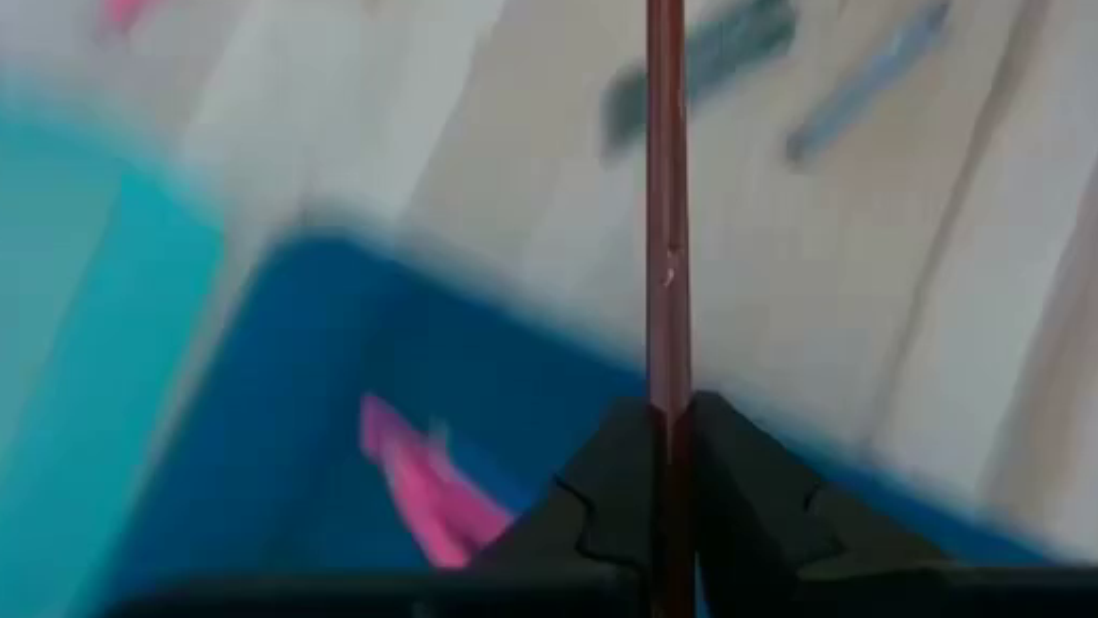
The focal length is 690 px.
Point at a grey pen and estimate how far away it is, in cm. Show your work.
Position in the image: (894, 58)
Edges: (789, 158), (949, 5)
Size in the image = sqrt((949 - 789)^2 + (158 - 5)^2) = 221 px
Physical size: about 8.9 cm
Depth = focal length * physical size / size in the image = 690 * 8.9 / 221 = 27.8 cm
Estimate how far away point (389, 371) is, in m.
0.25
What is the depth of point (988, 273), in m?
0.26
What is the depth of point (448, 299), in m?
0.26
